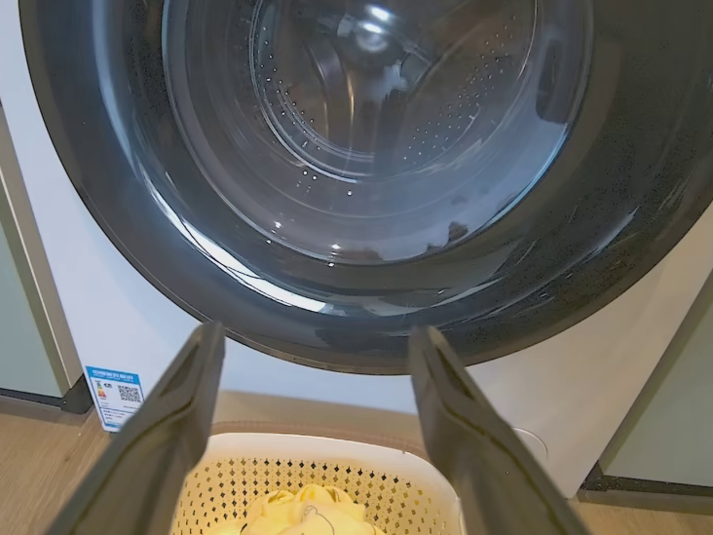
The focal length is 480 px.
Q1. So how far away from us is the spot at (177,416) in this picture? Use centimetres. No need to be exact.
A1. Approx. 7cm.

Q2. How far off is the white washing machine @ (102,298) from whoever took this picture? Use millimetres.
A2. Approx. 471mm.

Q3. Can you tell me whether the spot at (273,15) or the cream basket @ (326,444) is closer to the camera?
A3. The spot at (273,15).

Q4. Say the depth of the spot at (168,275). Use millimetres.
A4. Approx. 408mm.

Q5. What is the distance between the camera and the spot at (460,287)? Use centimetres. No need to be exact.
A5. Approx. 40cm.

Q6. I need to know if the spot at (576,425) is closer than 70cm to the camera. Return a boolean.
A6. True

